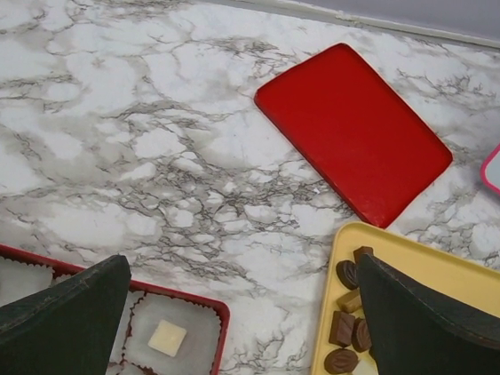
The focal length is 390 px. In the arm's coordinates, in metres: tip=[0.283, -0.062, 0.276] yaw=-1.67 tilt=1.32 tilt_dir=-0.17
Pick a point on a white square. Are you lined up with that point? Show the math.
White square: at (167, 338)
Where the gripper would land, going straight down: (181, 342)
Offset right in the image ≈ -0.014 m
Offset up in the image ≈ 0.004 m
Image right, in the arm's axes = (cos(yaw), sin(yaw)) = (cos(-1.67), sin(-1.67)) = (-0.099, -0.995)
Image up, in the arm's axes = (-sin(yaw), cos(yaw)) = (0.995, -0.099)
Move = offset right × image right + offset up × image up = -0.014 × (-0.099, -0.995) + 0.004 × (0.995, -0.099) = (0.005, 0.014) m
Goal = tip + move = (0.283, -0.062) + (0.005, 0.014) = (0.288, -0.048) m
Distance to move = √(0.005² + 0.014²) = 0.015 m
Lined up (within 0.02 m)? 0.015 < 0.02, so yes
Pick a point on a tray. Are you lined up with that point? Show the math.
Tray: at (376, 152)
Where the gripper would land, going straight down: (181, 342)
Offset right in the image ≈ 0.246 m
Offset up in the image ≈ 0.262 m
Image right, in the arm's axes = (cos(yaw), sin(yaw)) = (cos(-1.67), sin(-1.67)) = (-0.099, -0.995)
Image up, in the arm's axes = (-sin(yaw), cos(yaw)) = (0.995, -0.099)
Move = offset right × image right + offset up × image up = 0.246 × (-0.099, -0.995) + 0.262 × (0.995, -0.099) = (0.236, -0.271) m
Goal = tip + move = (0.283, -0.062) + (0.236, -0.271) = (0.519, -0.333) m
Distance to move = √(0.236² + (-0.271)²) = 0.359 m
Lined up (within 0.02 m)? 0.359 ≥ 0.02, so no
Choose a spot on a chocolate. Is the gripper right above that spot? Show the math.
Chocolate: at (342, 360)
Where the gripper would land, going straight down: (181, 342)
Offset right in the image ≈ 0.165 m
Offset up in the image ≈ -0.013 m
Image right, in the arm's axes = (cos(yaw), sin(yaw)) = (cos(-1.67), sin(-1.67)) = (-0.099, -0.995)
Image up, in the arm's axes = (-sin(yaw), cos(yaw)) = (0.995, -0.099)
Move = offset right × image right + offset up × image up = 0.165 × (-0.099, -0.995) + (-0.013) × (0.995, -0.099) = (-0.029, -0.163) m
Goal = tip + move = (0.283, -0.062) + (-0.029, -0.163) = (0.254, -0.225) m
Distance to move = √((-0.029)² + (-0.163)²) = 0.166 m
Lined up (within 0.02 m)? 0.166 ≥ 0.02, so no
